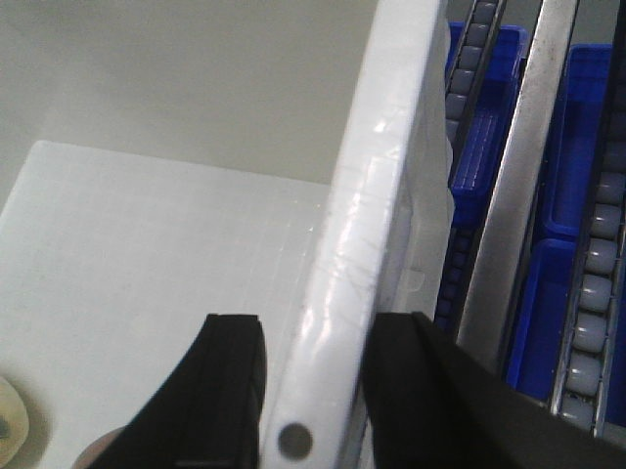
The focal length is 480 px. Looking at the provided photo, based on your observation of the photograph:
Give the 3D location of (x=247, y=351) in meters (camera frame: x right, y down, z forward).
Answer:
(-0.013, 0.027, 0.098)

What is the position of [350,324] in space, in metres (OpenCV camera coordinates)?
(0.008, 0.022, 0.101)

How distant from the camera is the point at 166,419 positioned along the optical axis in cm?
7.8

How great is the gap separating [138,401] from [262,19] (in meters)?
0.28

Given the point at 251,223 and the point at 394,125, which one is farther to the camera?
the point at 251,223

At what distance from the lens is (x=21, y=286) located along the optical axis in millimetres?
412

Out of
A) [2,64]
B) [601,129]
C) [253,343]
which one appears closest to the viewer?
[253,343]

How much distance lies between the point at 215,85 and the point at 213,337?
205mm

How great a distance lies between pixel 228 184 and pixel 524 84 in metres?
0.30

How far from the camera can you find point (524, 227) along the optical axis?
40.2 centimetres

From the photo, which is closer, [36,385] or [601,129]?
[36,385]

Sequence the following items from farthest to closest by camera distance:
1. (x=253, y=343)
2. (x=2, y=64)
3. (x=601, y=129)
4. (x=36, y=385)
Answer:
(x=601, y=129)
(x=36, y=385)
(x=2, y=64)
(x=253, y=343)

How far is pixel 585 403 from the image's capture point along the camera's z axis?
1.200 ft

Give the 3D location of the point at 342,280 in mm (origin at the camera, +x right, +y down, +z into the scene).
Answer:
(7, 13, 104)

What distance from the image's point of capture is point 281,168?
35.7 cm

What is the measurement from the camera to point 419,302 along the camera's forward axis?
254 mm

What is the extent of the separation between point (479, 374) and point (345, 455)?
0.03 meters

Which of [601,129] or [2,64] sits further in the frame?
[601,129]

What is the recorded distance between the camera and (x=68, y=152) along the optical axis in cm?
44.0

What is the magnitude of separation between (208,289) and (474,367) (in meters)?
0.28

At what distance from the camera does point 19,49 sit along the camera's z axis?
1.004ft

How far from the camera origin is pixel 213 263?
357 mm

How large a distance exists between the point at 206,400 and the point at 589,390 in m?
0.38
